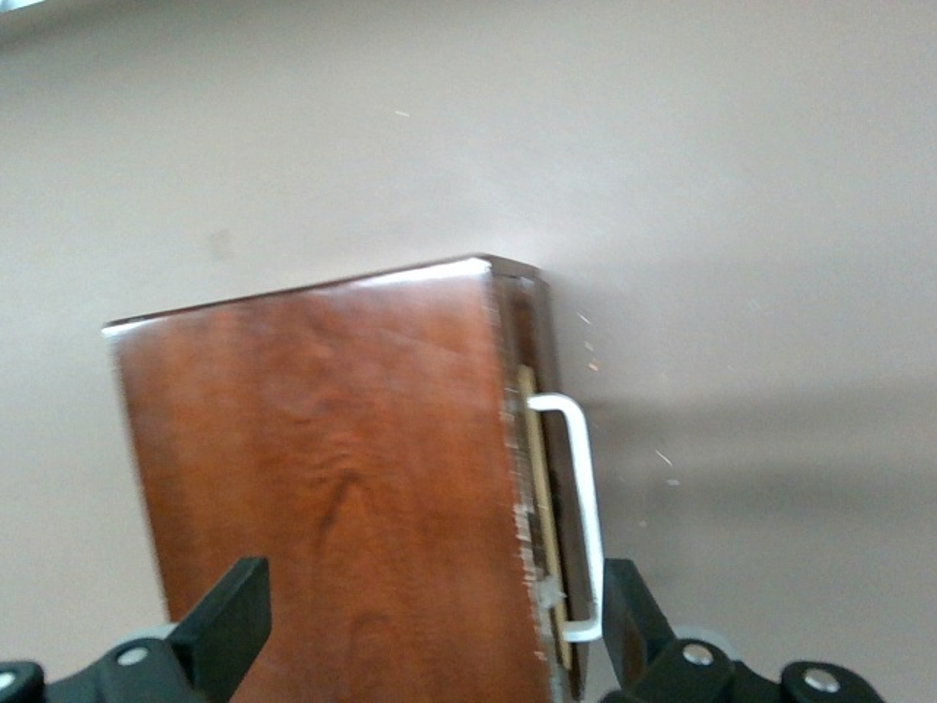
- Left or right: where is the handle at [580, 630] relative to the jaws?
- That's right.
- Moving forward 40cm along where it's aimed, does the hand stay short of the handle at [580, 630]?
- no
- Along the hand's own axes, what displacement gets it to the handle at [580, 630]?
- Move the gripper 8.1cm to the right, 13.7cm down and 20.0cm forward.
